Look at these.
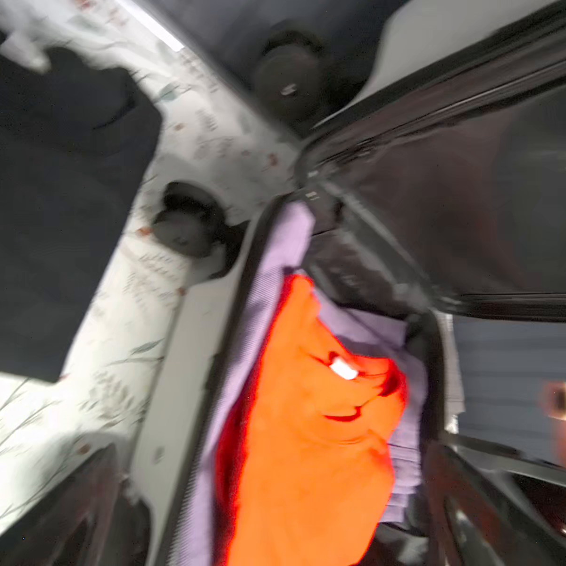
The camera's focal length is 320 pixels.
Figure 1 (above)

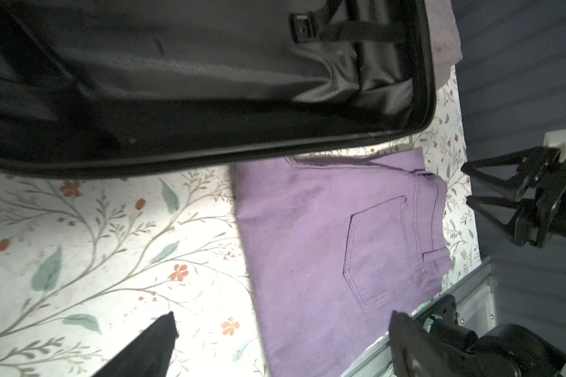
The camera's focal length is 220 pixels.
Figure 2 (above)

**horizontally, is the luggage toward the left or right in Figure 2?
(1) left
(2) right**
(1)

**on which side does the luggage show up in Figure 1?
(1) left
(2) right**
(2)

